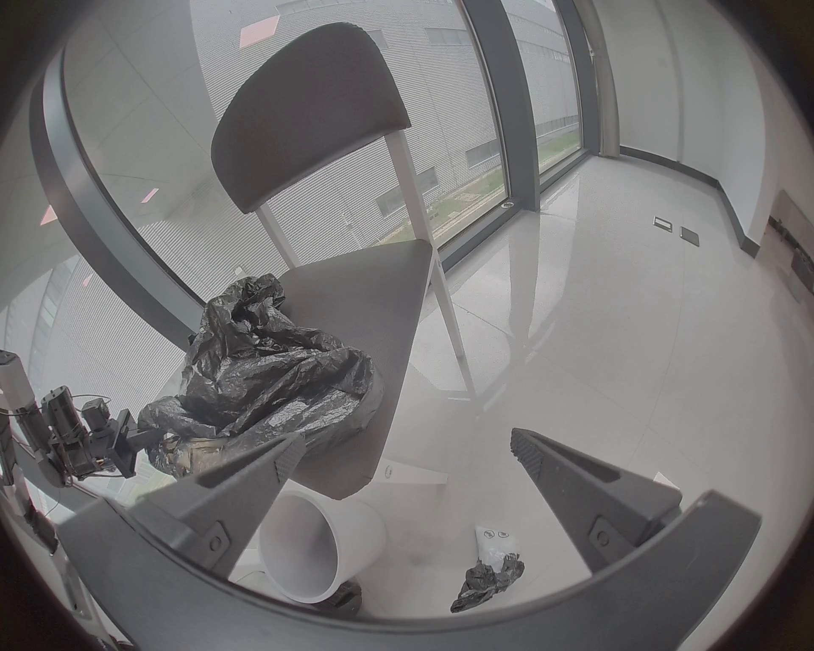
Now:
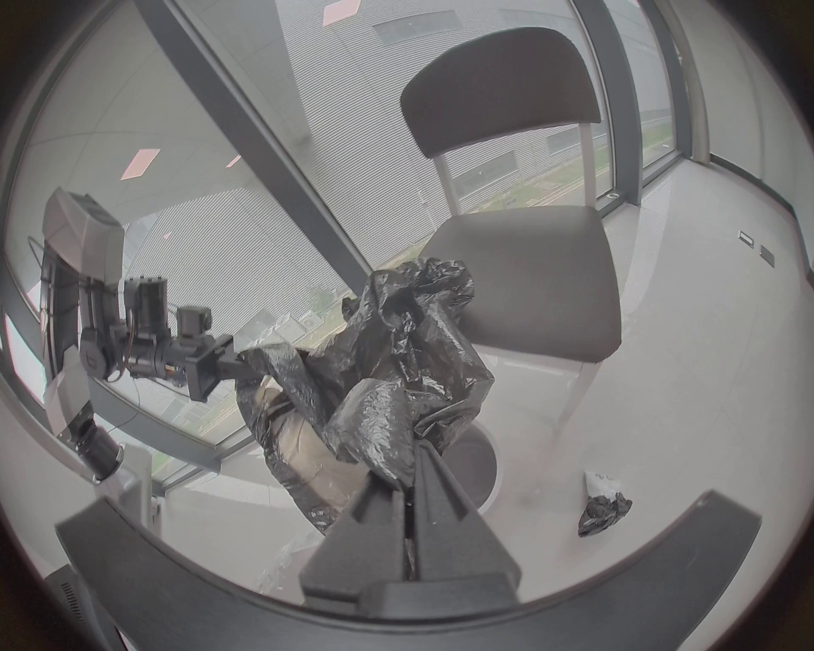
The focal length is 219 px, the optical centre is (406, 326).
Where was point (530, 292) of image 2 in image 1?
hidden
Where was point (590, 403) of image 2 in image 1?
[478, 450]
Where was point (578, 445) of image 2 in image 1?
[466, 499]
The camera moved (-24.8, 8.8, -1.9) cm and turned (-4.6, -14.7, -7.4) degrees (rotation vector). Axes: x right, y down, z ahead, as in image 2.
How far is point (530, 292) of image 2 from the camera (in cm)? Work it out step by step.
In image 1: hidden, so can't triangulate
Estimated depth ≈ 27.2 cm
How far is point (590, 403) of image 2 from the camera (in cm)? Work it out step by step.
In image 1: (478, 450)
Lens distortion: too large to triangulate
Estimated depth ≈ 48.0 cm
